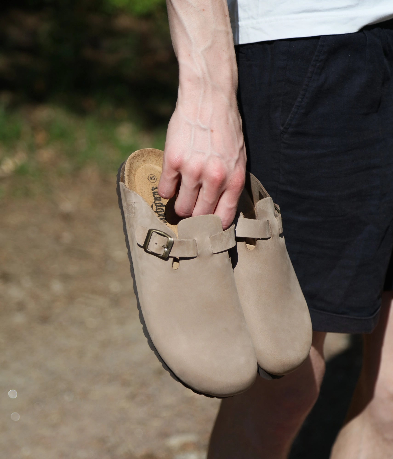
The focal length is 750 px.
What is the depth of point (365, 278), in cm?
92.5
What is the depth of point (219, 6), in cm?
78.0
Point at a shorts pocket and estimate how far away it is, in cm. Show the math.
Position in the image: (298, 76)
Opposite edges: (282, 133), (309, 37)
Span in the image = √((309 - 282)² + (133 - 37)²) = 100 px
Real span ≈ 11.2 cm
Depth = focal length · real span / span in the image = 750 · 11.2 / 100 = 84.0 cm
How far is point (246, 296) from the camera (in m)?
0.860
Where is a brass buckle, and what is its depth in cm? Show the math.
Position in the image: (165, 247)
Opposite edges: (147, 233), (169, 252)
Span in the image = √((169 - 147)² + (252 - 233)²) = 29 px
Real span ≈ 3.2 cm
Depth = focal length · real span / span in the image = 750 · 3.2 / 29 = 82.8 cm
